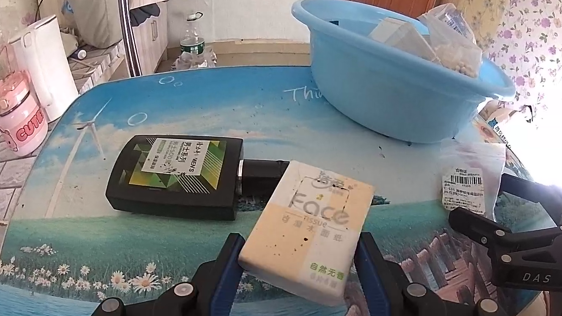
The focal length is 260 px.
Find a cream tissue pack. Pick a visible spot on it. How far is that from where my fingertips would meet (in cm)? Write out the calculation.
Where the fingertips would meet: pixel (297, 240), depth ≈ 13.1 cm
Cream tissue pack: pixel (299, 247), depth ≈ 10.8 cm
Ahead = object depth − fingertip depth = 10.8 − 13.1 = -2.3 cm
Right of the fingertips ≈ 0.1 cm
Down from the fingertips ≈ -0.3 cm
Distance = √(ahead² + right² + down²) = √((-2.3)² + 0.1² + (-0.3)²) = 2.3 cm
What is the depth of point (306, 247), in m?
0.108
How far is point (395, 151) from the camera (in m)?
0.232
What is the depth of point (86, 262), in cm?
11.8
